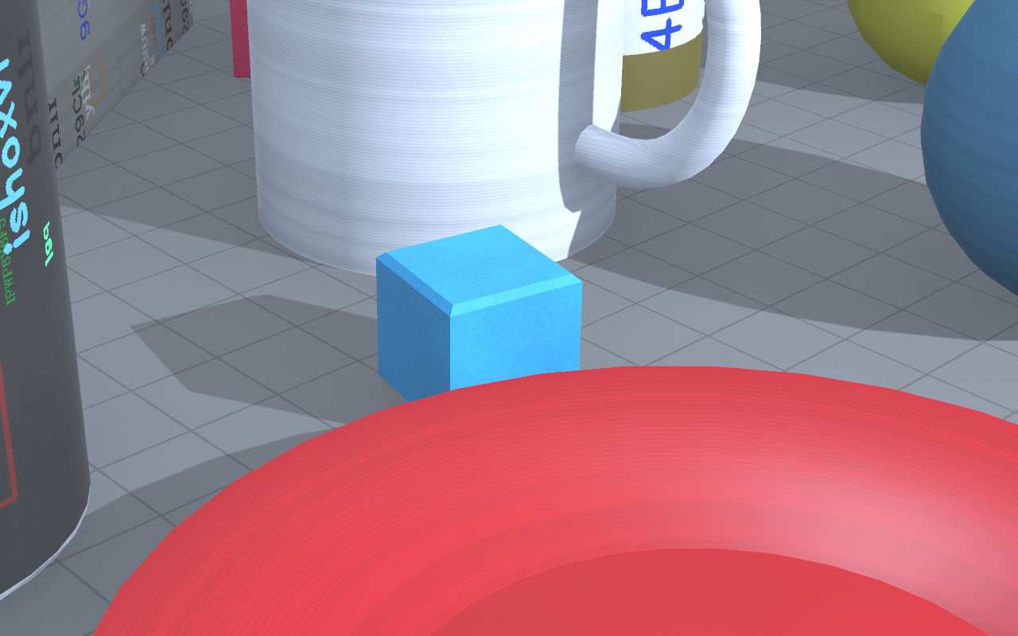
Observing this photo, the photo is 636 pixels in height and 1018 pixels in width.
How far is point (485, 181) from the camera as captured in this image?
0.35 meters

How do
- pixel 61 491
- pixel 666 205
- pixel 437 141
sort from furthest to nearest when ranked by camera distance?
pixel 666 205, pixel 437 141, pixel 61 491

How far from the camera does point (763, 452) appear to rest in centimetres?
28.3

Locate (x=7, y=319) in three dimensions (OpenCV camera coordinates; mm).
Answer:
(-69, 0, 244)

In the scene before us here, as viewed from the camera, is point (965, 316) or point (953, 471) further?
point (965, 316)

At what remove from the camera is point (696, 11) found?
0.45 meters

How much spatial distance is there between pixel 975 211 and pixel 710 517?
0.302 feet

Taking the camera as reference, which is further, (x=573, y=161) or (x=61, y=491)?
(x=573, y=161)

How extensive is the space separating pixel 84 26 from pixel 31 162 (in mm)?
185

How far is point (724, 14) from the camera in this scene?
1.080ft

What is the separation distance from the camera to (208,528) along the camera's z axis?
0.25 meters

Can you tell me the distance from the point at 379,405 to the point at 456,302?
0.104 feet

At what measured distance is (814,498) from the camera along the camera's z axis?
0.28 metres

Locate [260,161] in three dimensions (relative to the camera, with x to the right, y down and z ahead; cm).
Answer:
(-5.3, -3.3, 37.7)

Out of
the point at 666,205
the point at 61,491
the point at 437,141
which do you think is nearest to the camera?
the point at 61,491

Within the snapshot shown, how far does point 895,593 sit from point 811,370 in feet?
0.25

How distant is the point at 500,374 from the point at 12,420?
0.287 feet

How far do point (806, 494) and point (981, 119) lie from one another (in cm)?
8.7

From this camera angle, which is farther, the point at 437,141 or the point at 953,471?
the point at 437,141

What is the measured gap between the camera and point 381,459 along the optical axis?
0.27 meters

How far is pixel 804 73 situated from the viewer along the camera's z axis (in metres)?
0.48

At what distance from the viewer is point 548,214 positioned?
36.3cm

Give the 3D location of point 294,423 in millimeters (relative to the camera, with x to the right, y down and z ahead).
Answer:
(-37, 18, 311)
